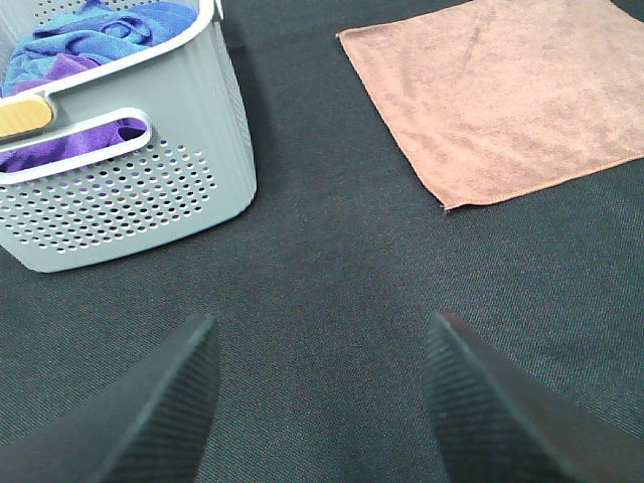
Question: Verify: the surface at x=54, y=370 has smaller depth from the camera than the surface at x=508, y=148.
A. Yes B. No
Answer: A. Yes

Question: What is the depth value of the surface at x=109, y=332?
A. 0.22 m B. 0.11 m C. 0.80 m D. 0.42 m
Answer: D. 0.42 m

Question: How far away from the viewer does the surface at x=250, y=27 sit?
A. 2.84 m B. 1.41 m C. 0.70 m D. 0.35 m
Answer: C. 0.70 m

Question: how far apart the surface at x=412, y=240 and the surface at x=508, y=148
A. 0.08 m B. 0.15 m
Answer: B. 0.15 m

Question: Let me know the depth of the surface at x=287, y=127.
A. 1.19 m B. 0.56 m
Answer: B. 0.56 m

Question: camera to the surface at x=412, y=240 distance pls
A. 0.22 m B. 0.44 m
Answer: B. 0.44 m

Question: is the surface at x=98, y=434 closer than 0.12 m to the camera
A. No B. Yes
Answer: B. Yes

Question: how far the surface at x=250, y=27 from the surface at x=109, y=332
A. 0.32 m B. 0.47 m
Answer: B. 0.47 m

